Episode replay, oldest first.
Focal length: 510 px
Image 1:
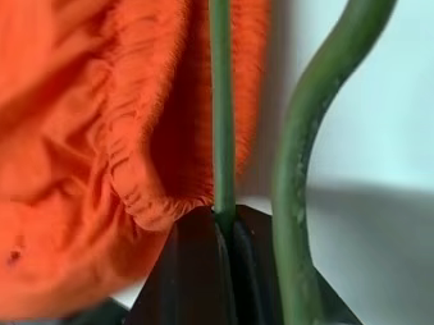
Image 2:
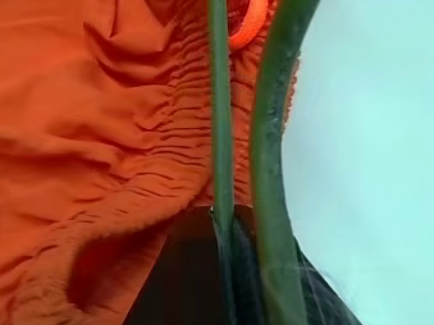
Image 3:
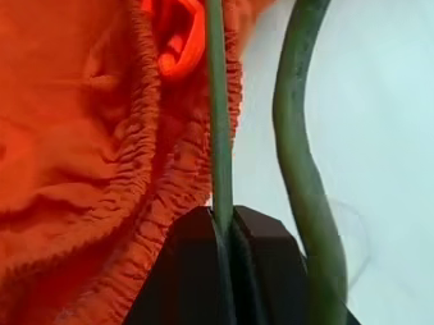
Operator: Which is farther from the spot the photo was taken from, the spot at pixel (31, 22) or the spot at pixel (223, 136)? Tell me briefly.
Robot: Farther: the spot at pixel (31, 22)
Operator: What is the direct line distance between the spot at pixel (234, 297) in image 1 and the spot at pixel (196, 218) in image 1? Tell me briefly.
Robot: About 2cm, straight-line.
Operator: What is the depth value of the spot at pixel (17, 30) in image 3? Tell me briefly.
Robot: Around 15cm.
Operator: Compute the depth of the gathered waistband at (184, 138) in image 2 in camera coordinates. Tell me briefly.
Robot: Roughly 11cm.
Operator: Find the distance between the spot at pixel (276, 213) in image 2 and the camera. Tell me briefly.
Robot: 7cm.
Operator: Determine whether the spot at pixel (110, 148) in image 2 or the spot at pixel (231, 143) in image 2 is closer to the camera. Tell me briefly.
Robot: The spot at pixel (231, 143) in image 2 is in front.
